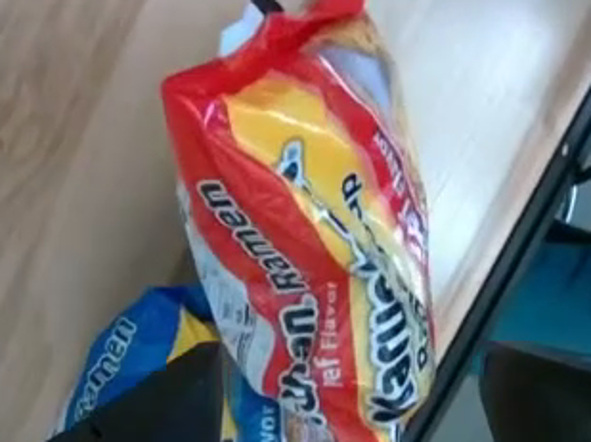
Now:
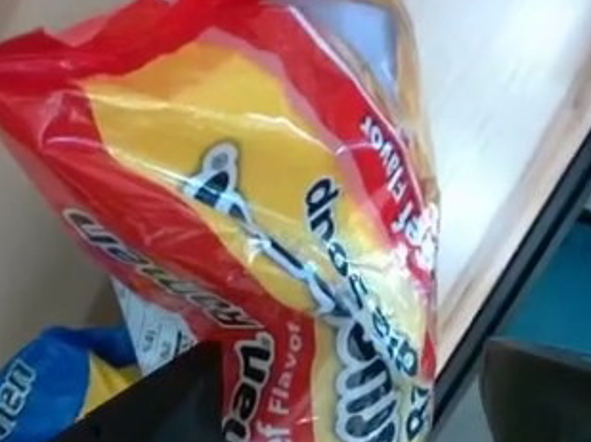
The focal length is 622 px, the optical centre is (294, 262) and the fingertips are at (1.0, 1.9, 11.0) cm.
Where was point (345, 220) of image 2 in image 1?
[368, 207]
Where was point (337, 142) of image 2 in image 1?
[359, 148]
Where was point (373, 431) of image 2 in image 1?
[396, 358]
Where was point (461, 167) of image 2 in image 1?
[452, 176]
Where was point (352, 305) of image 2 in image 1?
[378, 263]
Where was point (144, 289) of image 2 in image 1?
[227, 251]
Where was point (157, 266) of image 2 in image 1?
[252, 226]
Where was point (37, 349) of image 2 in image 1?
[140, 305]
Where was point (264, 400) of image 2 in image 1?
[318, 340]
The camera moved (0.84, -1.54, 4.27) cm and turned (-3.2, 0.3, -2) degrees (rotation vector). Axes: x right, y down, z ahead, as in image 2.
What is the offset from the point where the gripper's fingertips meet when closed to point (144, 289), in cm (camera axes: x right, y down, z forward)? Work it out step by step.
Same point in image 1: (227, 251)
Lens distortion: small
Without the rotation = (227, 251) rotated by (3.2, -0.3, 2) degrees = (225, 214)
Parallax in x = 225 - 144 = 81 px
Pixels from centre = 225 - 294 = -69 px
Depth = (focal length × move right - pixels from centre × move ahead) / parallax = (622 × 0.84 - (-69) × 4.27) / 81 = (522.48 - (-294.63)) / 81 = 817.11 / 81 = 10.1 cm
Right of the camera = (x - centre x) × depth / focal length = (144 - 294) × 10.1 / 622 = -2.4 cm
Down from the camera = (y - centre y) × depth / focal length = (289 - 262) × 10.1 / 622 = 0.4 cm
From the fingertips = (right, down, depth) - fingertips = (-2.4, 0.4, 10.1) - (1.0, 1.9, 11.0) = (-3.4, -1.5, -0.9) cm
Would closing now pinch that exact spot? maybe
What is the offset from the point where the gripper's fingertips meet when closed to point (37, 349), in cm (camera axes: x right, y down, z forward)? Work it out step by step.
Same point in image 1: (140, 305)
Lens distortion: small
Without the rotation = (140, 305) rotated by (3.2, -0.3, 2) degrees = (136, 265)
Parallax in x = 136 - 37 = 99 px
Pixels from centre = 136 - 294 = -158 px
Depth = (focal length × move right - pixels from centre × move ahead) / parallax = (622 × 0.84 - (-158) × 4.27) / 99 = (522.48 - (-674.66)) / 99 = 1197.14 / 99 = 12.1 cm
Right of the camera = (x - centre x) × depth / focal length = (37 - 294) × 12.1 / 622 = -5.0 cm
Down from the camera = (y - centre y) × depth / focal length = (349 - 262) × 12.1 / 622 = 1.7 cm
From the fingertips = (right, down, depth) - fingertips = (-5.0, 1.7, 12.1) - (1.0, 1.9, 11.0) = (-6.0, -0.2, 1.1) cm
Would closing now pinch that exact spot? no
